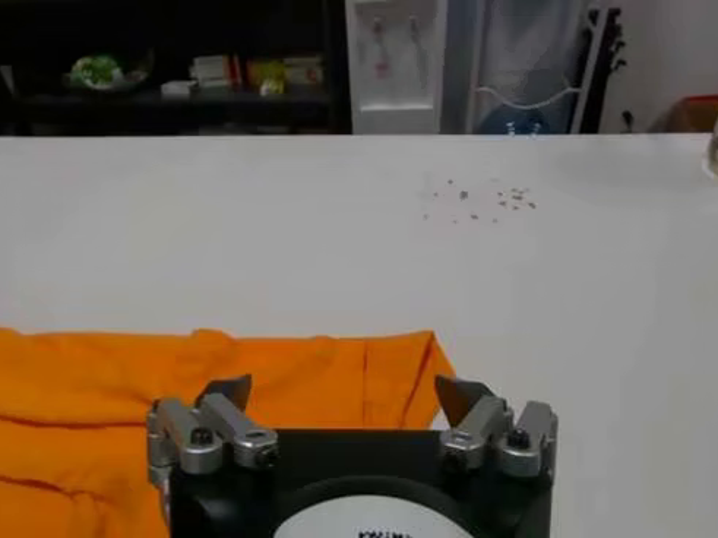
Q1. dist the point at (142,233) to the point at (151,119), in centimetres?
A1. 181.3

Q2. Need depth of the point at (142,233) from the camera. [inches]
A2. 20.1

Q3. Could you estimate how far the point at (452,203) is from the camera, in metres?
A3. 0.522

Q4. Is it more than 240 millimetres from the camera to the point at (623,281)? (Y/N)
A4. Y

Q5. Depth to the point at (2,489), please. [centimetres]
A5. 28.8

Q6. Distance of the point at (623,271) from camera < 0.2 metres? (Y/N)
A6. N

